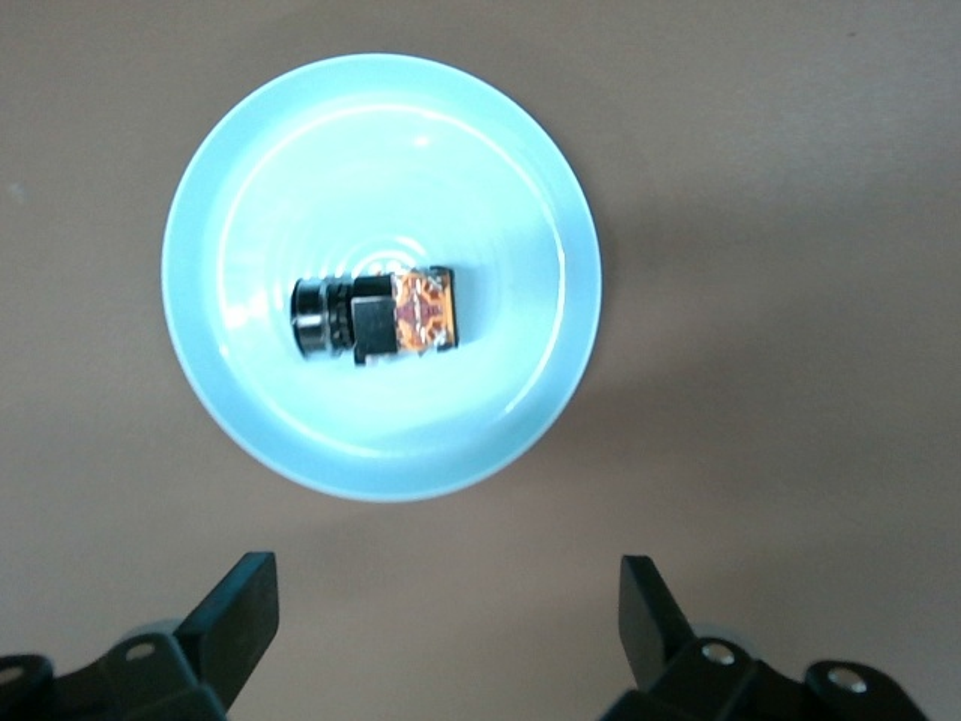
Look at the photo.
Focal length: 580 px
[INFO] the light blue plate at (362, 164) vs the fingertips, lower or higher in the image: higher
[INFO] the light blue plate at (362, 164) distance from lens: 0.250 meters
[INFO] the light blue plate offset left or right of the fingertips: left 0.043 meters
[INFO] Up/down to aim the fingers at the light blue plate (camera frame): up
